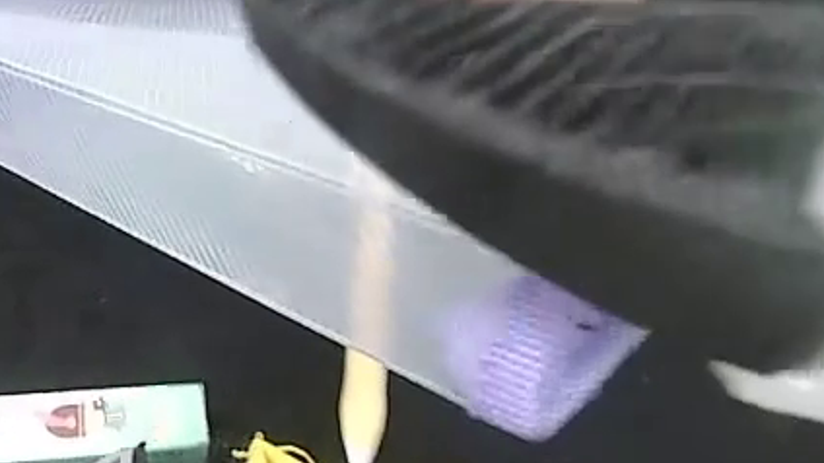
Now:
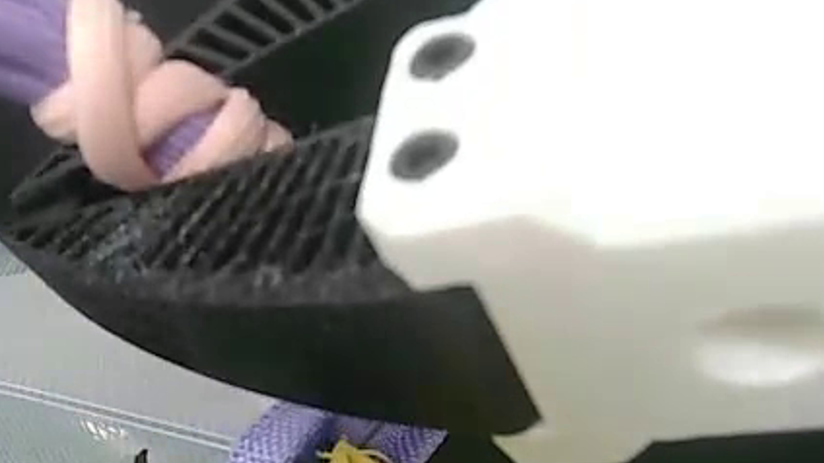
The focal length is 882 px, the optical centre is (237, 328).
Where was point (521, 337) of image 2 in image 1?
out of view
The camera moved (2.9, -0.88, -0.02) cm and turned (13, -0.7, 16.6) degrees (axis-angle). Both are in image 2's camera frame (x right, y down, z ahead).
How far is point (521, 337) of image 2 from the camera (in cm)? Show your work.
Match in image 1: out of view, so can't triangulate
Estimated depth ≈ 6.5 cm
